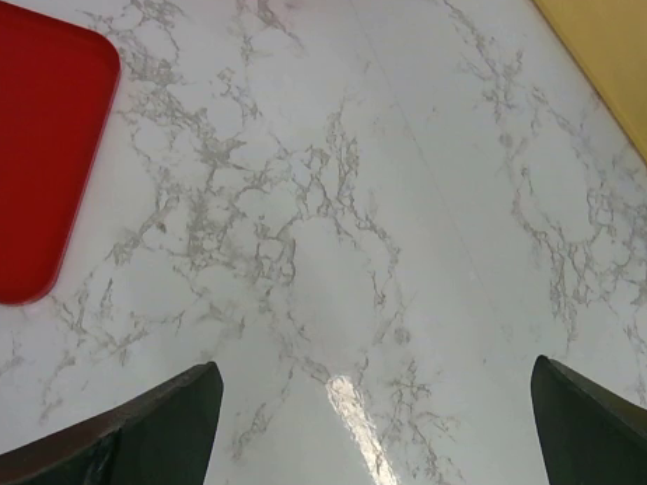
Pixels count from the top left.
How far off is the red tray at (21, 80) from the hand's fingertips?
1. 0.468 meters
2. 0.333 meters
2
